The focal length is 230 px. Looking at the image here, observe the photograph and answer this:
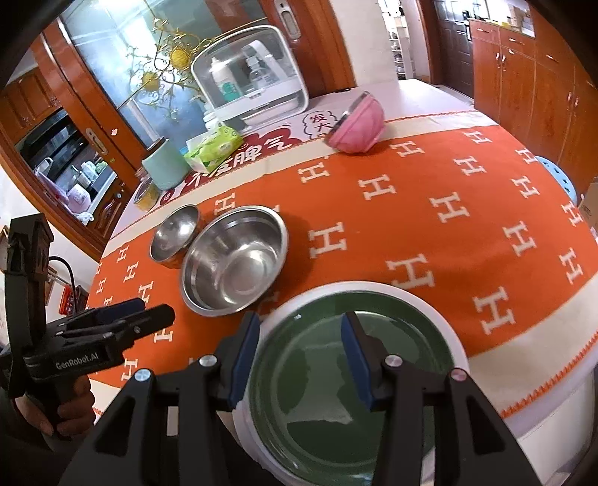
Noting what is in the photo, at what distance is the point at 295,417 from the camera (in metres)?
0.170

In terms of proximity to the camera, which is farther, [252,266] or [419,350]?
[252,266]

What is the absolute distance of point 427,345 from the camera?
0.155m

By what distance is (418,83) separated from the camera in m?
0.501

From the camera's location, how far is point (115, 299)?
0.388 metres

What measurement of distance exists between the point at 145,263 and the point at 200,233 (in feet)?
0.736

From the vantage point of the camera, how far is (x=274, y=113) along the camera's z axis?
0.536 metres

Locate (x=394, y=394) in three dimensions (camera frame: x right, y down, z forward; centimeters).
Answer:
(3.1, 4.5, 6.1)

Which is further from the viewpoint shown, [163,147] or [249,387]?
[163,147]

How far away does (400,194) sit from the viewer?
0.948 ft

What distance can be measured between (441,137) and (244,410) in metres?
0.524

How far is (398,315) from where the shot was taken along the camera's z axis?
0.176 m

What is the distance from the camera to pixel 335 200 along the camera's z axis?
0.321 m

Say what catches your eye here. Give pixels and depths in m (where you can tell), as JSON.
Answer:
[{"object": "green plate", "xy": [348, 389]}, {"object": "large steel bowl", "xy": [236, 260], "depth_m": 0.313}, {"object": "pink bowl", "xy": [357, 127], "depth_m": 0.286}, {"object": "smaller steel bowl", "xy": [174, 236], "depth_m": 0.348}, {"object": "white plate", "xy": [410, 298]}]

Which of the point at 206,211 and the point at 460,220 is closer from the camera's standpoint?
the point at 460,220

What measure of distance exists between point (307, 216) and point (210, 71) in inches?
20.22

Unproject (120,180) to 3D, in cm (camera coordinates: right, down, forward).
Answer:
(-143.6, -61.8, 133.2)
